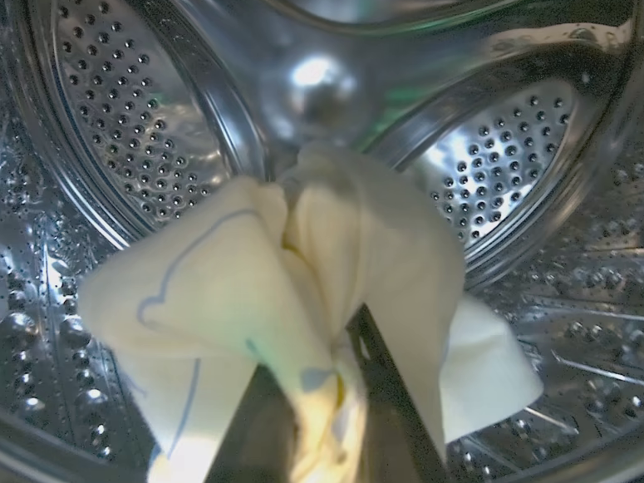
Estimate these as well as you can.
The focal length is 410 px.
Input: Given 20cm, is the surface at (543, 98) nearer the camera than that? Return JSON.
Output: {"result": false}
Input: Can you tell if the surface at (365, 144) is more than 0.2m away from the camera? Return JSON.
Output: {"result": true}
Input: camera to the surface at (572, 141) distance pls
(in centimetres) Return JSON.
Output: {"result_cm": 29.9}
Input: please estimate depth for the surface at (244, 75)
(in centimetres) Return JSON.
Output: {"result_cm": 32.6}
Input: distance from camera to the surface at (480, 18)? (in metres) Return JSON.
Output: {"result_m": 0.291}
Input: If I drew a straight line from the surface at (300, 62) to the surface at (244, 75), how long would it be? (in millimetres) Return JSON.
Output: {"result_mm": 46}
